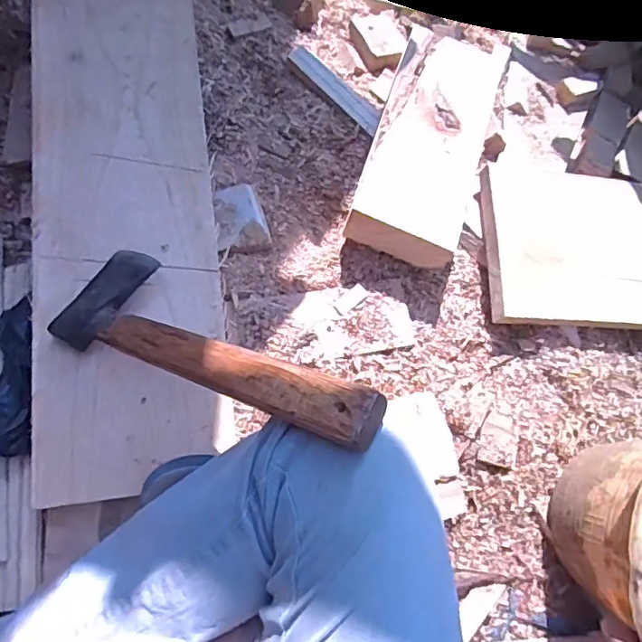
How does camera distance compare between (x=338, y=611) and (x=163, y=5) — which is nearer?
(x=338, y=611)

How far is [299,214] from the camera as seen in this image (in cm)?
63.0

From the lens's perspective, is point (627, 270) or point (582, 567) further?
point (627, 270)

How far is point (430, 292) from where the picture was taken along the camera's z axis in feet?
2.012

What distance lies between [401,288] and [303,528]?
1.066 feet

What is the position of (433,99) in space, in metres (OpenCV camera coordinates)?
(0.129, -0.253, 0.604)

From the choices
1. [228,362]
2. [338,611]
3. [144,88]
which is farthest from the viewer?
[144,88]

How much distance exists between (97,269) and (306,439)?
0.298 meters

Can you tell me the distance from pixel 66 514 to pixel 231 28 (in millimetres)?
619

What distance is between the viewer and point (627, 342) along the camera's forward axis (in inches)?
26.07

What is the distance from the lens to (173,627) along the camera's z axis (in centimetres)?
39.8

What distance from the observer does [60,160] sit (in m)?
0.558

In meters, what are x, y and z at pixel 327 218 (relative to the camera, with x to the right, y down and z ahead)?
(0.008, -0.124, 0.636)

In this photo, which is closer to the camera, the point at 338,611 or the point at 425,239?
the point at 338,611

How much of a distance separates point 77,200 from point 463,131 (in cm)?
42.8

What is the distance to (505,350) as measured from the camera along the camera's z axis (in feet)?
1.986

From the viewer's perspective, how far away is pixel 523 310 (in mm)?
574

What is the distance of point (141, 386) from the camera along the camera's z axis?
0.503m

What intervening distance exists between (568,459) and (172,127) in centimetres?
58.1

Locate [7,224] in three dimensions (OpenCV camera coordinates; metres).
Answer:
(-0.357, -0.110, 0.601)

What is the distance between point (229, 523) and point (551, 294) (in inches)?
16.52

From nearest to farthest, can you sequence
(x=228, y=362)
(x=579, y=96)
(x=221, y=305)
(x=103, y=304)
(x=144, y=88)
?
(x=228, y=362) < (x=103, y=304) < (x=221, y=305) < (x=144, y=88) < (x=579, y=96)

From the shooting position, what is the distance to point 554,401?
0.609 meters
